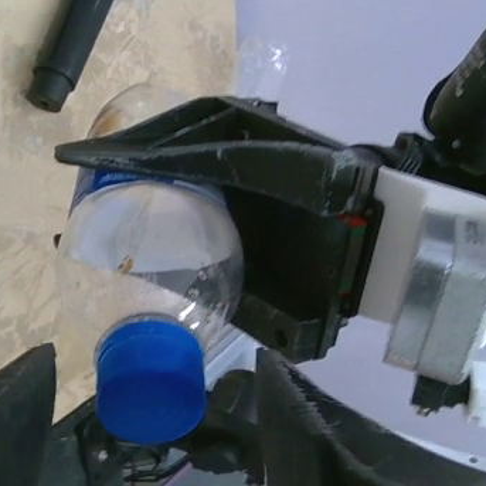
(1) Name the wider object in real life: the bottle or the blue cap located at (150, 394).
Solution: The bottle.
(2) The blue cap located at (150, 394) remains still. In the picture, must the bottle travel down or up to get to it?
Solution: Down.
